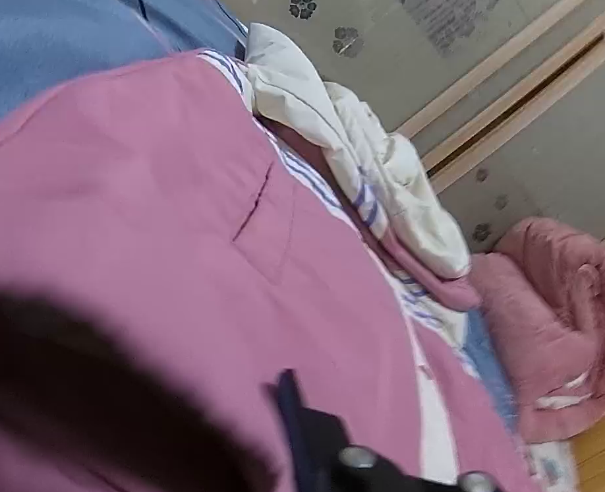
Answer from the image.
1. What's the depth of point [76, 317] in this frame?
Somewhere near 6.5 cm.
2. Between point [265, 161] and point [499, 45], what's closest to the camera?
Point [265, 161] sits closer.
3. I'm trying to figure out if point [383, 215] or point [408, 171] is closer to the camera. Which?
Point [383, 215] is closest.
